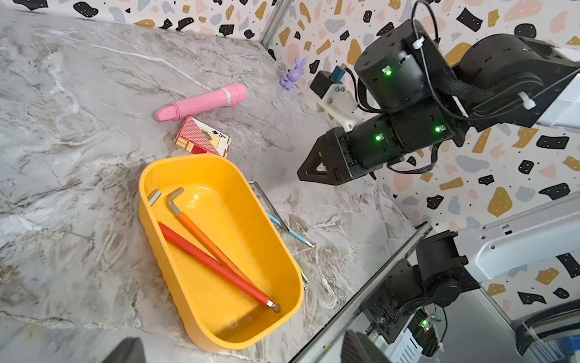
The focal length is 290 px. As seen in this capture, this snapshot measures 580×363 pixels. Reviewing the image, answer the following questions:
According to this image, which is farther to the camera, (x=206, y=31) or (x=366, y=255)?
(x=206, y=31)

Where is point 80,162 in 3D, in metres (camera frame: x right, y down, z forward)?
(-0.291, -0.025, 0.366)

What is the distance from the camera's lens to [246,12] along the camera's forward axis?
2.710 feet

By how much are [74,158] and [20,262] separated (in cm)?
14.6

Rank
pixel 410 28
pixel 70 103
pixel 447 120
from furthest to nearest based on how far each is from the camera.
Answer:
pixel 70 103, pixel 447 120, pixel 410 28

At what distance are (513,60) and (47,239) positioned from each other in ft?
1.624

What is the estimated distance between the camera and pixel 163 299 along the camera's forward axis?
0.336 meters

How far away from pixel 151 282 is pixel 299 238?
26.5 centimetres

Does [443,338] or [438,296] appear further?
[443,338]

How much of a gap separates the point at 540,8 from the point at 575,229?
442mm

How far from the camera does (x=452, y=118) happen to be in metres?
0.328

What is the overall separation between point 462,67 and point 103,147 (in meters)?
0.464

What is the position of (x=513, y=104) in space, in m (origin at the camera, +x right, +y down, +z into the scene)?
(0.195, -0.064, 0.294)

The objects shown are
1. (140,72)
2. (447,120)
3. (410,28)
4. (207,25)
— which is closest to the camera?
(410,28)

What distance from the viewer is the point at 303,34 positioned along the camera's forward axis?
901mm

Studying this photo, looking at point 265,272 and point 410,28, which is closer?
point 410,28

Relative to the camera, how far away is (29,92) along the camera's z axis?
37.4cm

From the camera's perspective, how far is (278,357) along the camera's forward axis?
1.266 feet

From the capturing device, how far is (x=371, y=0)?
2.569 feet

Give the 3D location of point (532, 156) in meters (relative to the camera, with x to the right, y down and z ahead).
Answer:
(0.509, -0.051, 0.714)

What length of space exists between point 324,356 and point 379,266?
238mm

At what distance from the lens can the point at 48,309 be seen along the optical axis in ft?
0.864

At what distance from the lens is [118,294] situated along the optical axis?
0.310m
